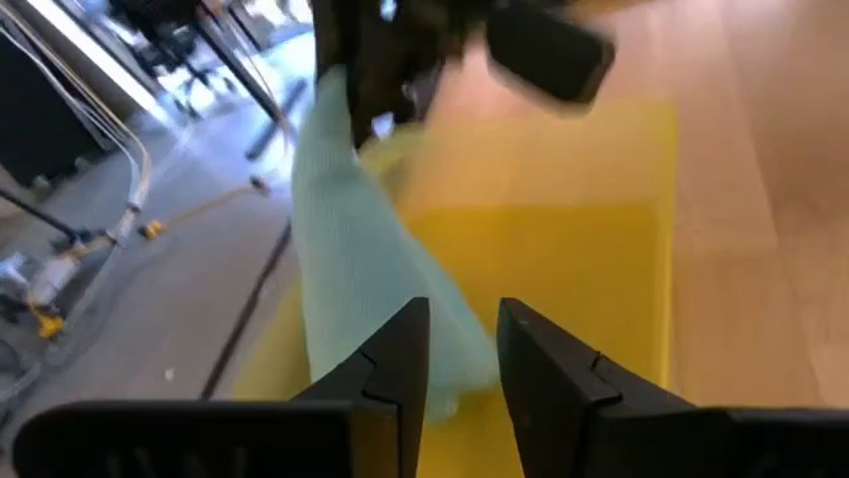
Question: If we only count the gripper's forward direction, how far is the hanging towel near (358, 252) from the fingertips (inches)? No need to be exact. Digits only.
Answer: 3

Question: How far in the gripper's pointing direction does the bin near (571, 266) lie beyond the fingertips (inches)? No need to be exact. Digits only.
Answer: 5

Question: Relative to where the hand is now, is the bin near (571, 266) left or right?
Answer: right

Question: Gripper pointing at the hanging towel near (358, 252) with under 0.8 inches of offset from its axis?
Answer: no

